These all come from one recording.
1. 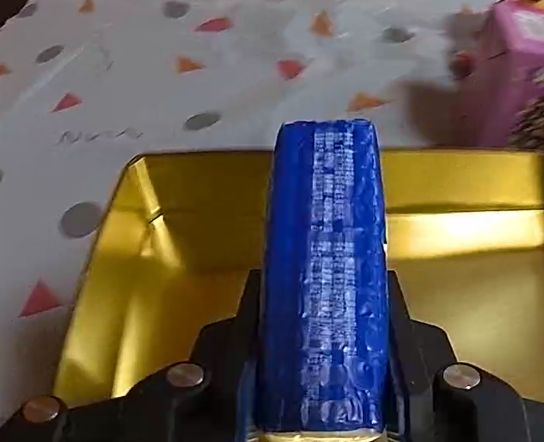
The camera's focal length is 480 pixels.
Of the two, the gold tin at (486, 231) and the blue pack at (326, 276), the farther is the gold tin.
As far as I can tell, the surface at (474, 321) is 23.3 centimetres from the camera.
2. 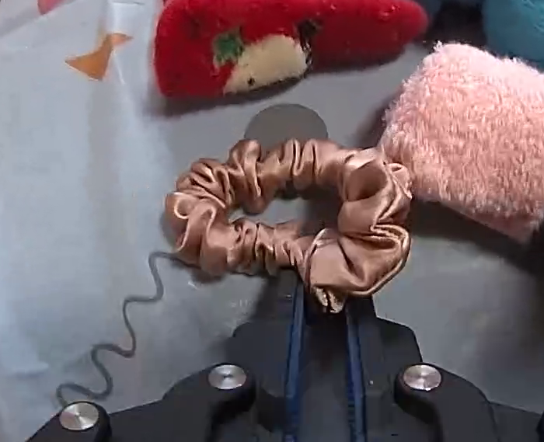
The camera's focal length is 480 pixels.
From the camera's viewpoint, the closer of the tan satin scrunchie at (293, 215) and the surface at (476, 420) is the surface at (476, 420).
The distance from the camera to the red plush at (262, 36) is 14.0 centimetres.
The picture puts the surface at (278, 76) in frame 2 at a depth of 15.0 centimetres.
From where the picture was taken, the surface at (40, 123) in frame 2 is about 16.6 centimetres away.
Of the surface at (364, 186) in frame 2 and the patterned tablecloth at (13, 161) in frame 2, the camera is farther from the patterned tablecloth at (13, 161) in frame 2.
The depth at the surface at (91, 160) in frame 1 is 33.1 centimetres.
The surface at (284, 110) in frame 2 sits 15.7 centimetres from the camera.
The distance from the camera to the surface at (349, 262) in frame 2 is 11.2 centimetres.
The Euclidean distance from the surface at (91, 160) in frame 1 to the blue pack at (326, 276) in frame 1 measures 28.3 centimetres.
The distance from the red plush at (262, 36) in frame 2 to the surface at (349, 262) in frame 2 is 7.5 centimetres.
